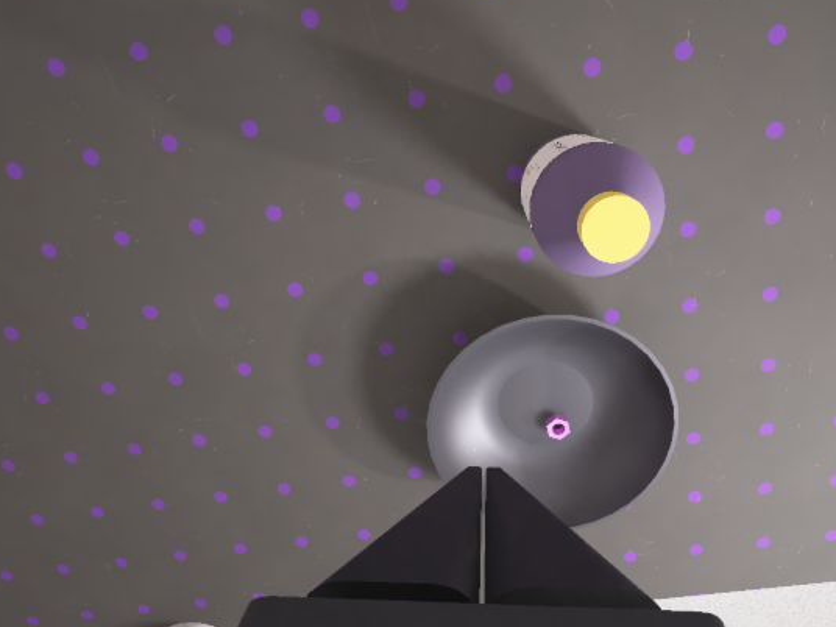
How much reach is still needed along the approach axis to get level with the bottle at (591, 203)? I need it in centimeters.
Roughly 15.9 centimeters ahead of the tips.

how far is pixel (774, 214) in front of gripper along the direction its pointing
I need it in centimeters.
29.4 centimeters forward.

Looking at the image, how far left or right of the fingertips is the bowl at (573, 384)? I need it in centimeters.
Probably 6.6 centimeters right.

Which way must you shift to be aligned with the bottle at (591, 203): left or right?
I'd say right.

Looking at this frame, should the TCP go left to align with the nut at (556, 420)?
Nope.

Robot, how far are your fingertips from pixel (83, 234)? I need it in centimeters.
Around 40.3 centimeters, I'd say.

